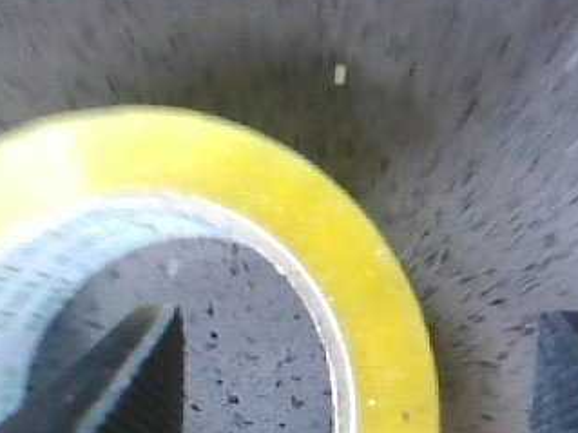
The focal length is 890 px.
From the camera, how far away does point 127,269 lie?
9.00 inches

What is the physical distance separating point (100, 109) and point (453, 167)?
9.2 cm

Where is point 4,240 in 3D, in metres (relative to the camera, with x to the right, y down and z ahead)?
(-0.056, 0.004, 0.182)

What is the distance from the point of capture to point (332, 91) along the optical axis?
227 mm

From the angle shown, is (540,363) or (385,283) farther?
(385,283)

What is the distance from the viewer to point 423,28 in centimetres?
22.6

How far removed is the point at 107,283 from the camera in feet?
0.751

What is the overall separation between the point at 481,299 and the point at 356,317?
5.8cm

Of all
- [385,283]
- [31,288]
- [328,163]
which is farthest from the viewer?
[328,163]

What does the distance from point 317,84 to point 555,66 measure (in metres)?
0.061

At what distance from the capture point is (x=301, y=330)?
222 mm

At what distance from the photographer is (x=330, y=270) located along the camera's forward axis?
0.565 ft

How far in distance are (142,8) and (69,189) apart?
0.072m

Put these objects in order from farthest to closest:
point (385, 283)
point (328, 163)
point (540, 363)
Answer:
1. point (328, 163)
2. point (385, 283)
3. point (540, 363)

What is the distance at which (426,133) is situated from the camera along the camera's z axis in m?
0.223

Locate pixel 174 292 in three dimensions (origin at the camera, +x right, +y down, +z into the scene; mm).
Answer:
(-28, 19, 227)

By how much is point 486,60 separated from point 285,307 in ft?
0.264

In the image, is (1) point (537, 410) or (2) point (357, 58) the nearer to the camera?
(1) point (537, 410)

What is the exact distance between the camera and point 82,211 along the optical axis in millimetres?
183

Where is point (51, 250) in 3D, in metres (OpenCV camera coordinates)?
(-0.050, 0.007, 0.194)

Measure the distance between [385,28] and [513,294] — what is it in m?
0.075

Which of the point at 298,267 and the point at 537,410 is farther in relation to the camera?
the point at 298,267

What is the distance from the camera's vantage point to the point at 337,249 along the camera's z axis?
172 millimetres
